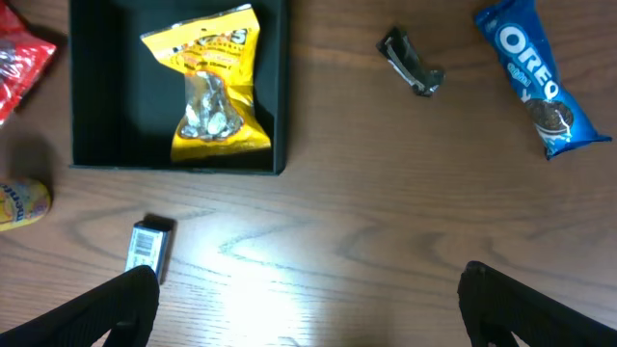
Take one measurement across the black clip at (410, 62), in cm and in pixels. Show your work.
True size ≈ 8.2 cm
Edges: (385, 36), (436, 89)
Size in pixels = √((436 − 385)² + (89 − 36)²) = 74 px
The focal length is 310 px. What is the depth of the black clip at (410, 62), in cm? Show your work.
Depth = focal length × true size / size in pixels = 310 × 8.2 / 74 = 34.4 cm
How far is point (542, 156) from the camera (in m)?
0.36
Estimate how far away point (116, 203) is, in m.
0.37
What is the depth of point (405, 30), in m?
0.36
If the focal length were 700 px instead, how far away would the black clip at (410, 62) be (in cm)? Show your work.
Depth = focal length × true size / size in pixels = 700 × 8.2 / 74 = 77.6 cm
